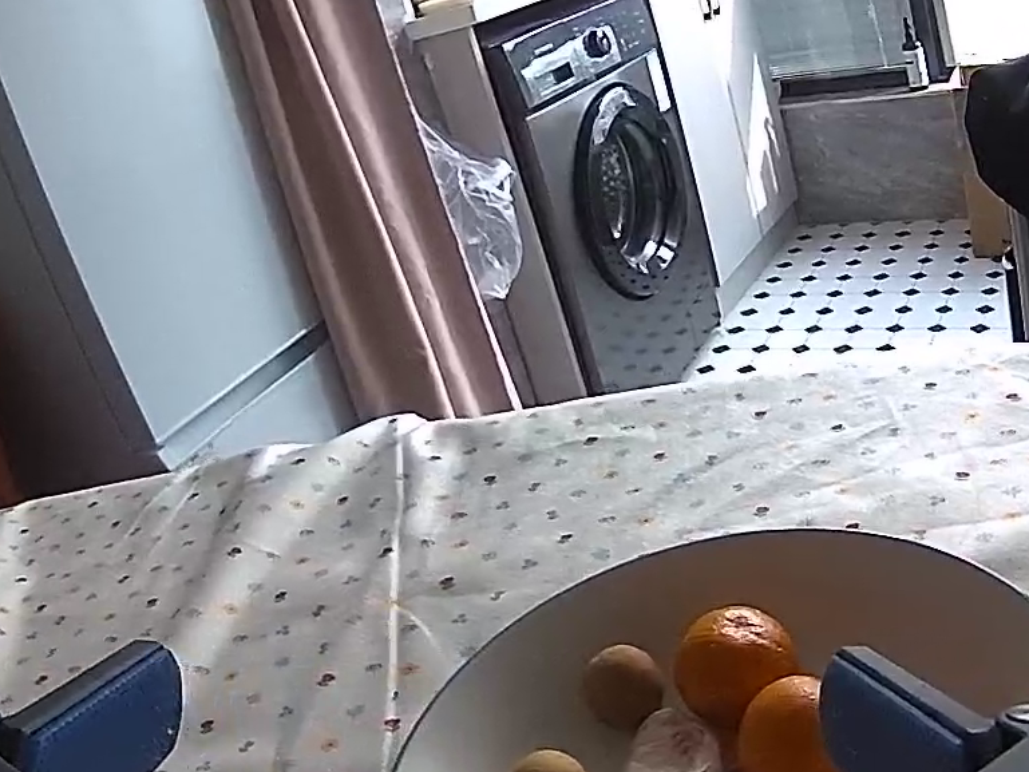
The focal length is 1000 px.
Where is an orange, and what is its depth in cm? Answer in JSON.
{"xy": [737, 649], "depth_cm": 29.4}
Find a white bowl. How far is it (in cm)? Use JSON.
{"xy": [923, 606], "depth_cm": 29.3}
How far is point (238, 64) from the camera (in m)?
1.211
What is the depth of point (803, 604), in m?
0.320
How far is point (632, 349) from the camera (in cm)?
196.5
